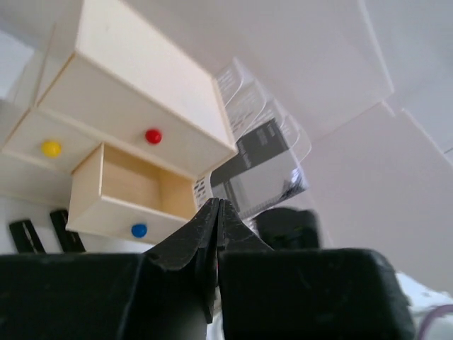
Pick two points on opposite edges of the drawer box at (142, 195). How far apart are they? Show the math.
Actual size ~ 15.8 cm
Opposite edges: (73, 185), (195, 204)
Apparent size = sqrt((195 - 73)**2 + (204 - 185)**2) = 123 px
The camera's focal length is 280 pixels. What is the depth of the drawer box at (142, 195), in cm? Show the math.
Distance = focal length * actual size / apparent size = 280 * 15.8 / 123 = 36.0 cm
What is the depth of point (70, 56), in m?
0.234
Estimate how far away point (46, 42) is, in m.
0.329
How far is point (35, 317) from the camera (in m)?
0.029
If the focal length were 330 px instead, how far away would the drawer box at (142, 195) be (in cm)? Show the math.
Distance = focal length * actual size / apparent size = 330 * 15.8 / 123 = 42.4 cm
